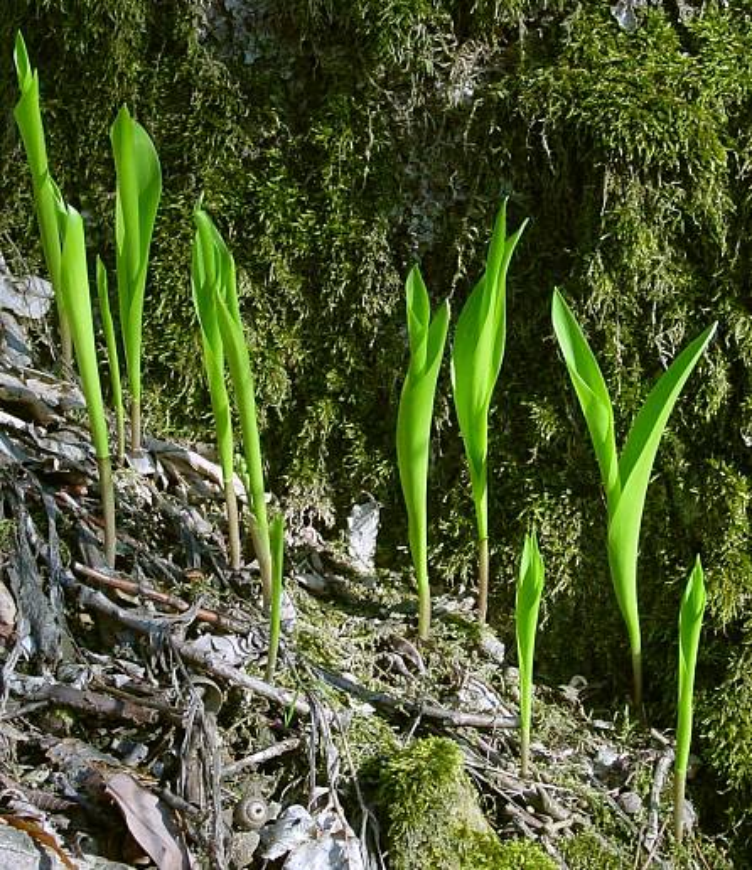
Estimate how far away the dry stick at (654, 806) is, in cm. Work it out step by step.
Endpoints: (667, 747), (646, 850)
Real size ≈ 4.2 cm
Size in the image = √((667 - 646)² + (850 - 747)²) = 105 px
Focal length ≈ 2040 px
Distance from the camera = focal length · real size / size in the image = 2040 · 4.2 / 105 = 81.6 cm
